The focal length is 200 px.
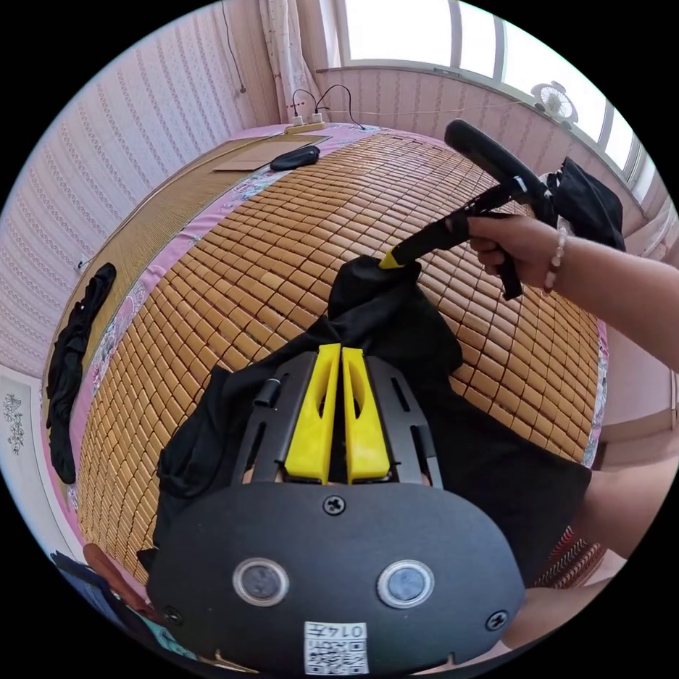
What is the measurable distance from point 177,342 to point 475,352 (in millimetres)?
487

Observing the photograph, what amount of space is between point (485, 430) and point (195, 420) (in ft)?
1.313

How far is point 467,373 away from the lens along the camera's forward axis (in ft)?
0.790

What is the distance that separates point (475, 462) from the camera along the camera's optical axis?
0.194 meters

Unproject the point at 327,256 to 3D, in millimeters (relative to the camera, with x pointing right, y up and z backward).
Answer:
(-20, 143, -333)

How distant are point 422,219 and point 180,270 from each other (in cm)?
54.8

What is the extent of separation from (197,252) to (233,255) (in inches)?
5.00

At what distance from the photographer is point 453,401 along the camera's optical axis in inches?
8.75

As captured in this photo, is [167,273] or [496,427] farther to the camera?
[167,273]

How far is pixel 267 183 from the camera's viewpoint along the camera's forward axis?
48.0 cm

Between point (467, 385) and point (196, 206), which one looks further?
point (196, 206)

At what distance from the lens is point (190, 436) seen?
0.747 feet

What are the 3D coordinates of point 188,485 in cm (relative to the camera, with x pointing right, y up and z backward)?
(-22.6, -21.3, -20.2)

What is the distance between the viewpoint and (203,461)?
0.215 metres

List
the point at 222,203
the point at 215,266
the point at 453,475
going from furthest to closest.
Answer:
the point at 222,203
the point at 215,266
the point at 453,475

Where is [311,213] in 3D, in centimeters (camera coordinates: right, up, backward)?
(-6.1, 27.1, -39.0)

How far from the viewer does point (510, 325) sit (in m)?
0.259

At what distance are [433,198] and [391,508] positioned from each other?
563 mm

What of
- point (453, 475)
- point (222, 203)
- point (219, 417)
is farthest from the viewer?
point (222, 203)

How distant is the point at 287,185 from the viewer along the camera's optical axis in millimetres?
454

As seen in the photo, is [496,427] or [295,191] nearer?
[496,427]

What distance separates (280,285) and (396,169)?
510 mm

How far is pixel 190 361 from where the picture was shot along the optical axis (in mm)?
282
